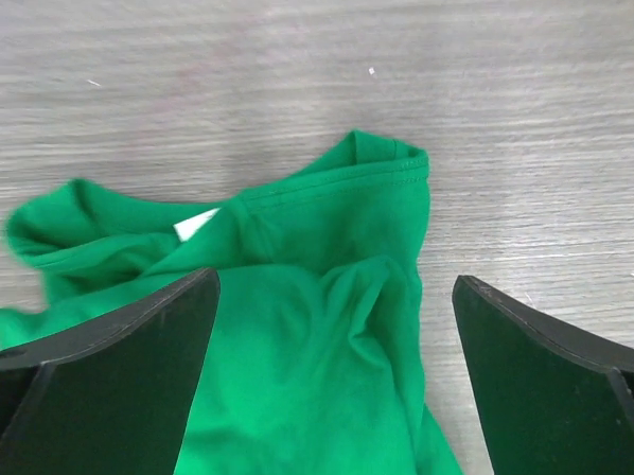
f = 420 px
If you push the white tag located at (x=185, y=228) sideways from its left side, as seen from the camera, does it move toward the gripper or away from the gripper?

toward the gripper

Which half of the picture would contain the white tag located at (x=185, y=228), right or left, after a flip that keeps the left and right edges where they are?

left

